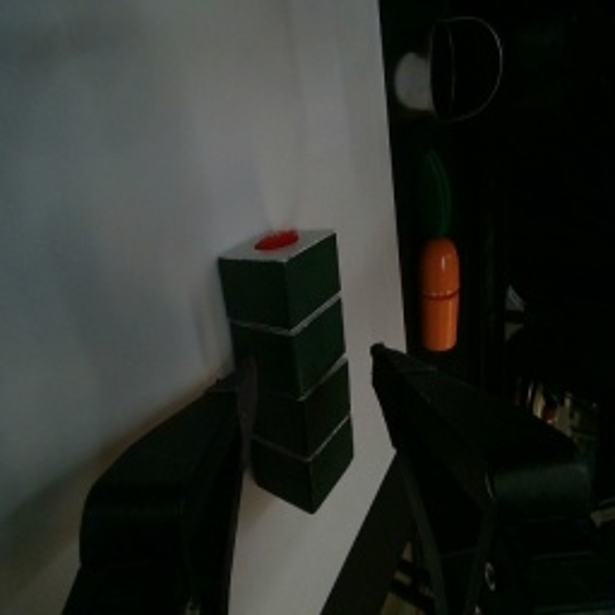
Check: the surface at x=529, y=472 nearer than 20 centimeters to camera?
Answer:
Yes
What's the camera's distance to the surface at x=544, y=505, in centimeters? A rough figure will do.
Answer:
7 centimeters
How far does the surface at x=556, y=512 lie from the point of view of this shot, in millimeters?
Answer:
72 millimeters
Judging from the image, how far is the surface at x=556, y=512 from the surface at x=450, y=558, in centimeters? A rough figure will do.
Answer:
4 centimeters
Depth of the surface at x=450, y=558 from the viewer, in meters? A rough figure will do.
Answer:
0.10 meters
